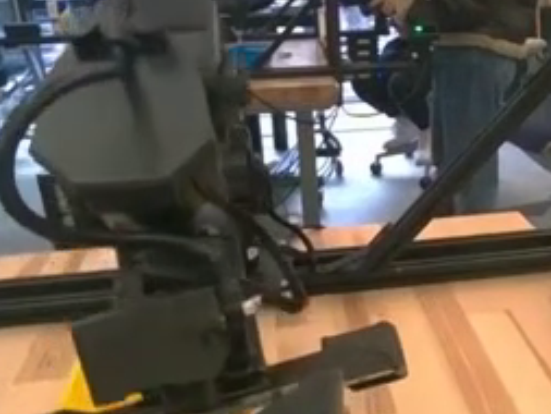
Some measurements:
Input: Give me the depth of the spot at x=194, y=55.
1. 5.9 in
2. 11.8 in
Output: 2.
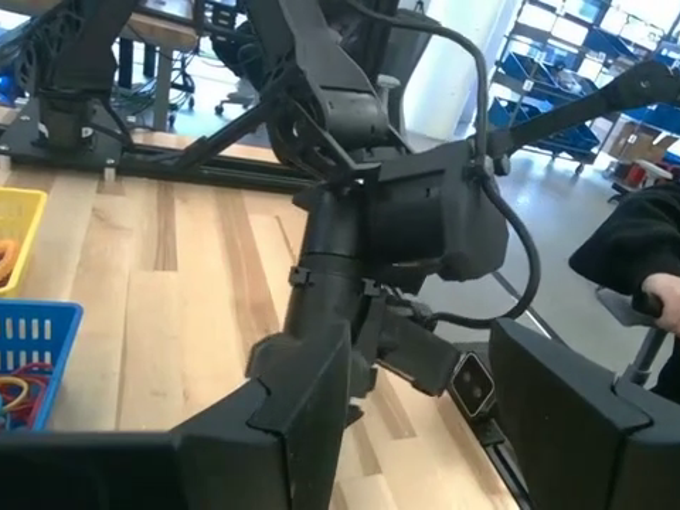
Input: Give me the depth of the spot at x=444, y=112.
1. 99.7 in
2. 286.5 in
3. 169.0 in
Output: 3.
